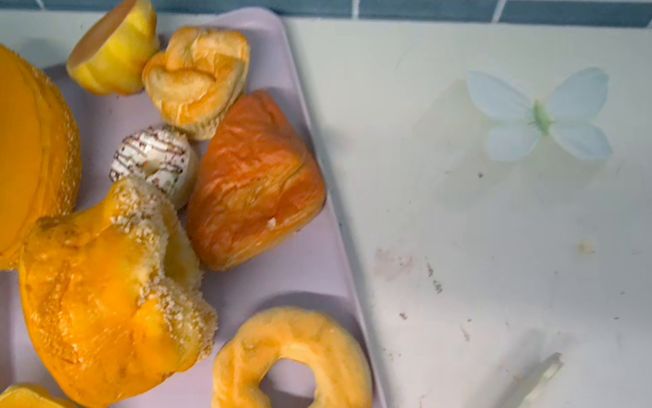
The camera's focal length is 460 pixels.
**How far is it from the brown pastry at column 251, row 181 over to the twisted roll at column 198, row 73? Answer in cm.**
10.2 cm

**I need to know which is nearer the camera, the doughnut at column 290, row 394 or the speckled ball at column 155, row 159.**
the doughnut

**Is the twisted roll at column 198, row 73 more than 60 cm from where the picture was taken? Reply YES or NO.**
NO

**Camera-wise, the fake bread at column 101, row 317 or the long oval loaf at column 9, row 152, which is closer?**
the fake bread

**Next, the distance between the fake bread at column 101, row 317 and the speckled ball at column 155, row 159. Answer in cm.**
16.0 cm

**How far is the brown pastry at column 251, row 181 from where the picture was taken? Answer in cm.**
33.4 cm

**Say whether the small bun at column 115, row 46 is located less than 20 cm from the camera that shot this. Reply YES or NO.**
NO

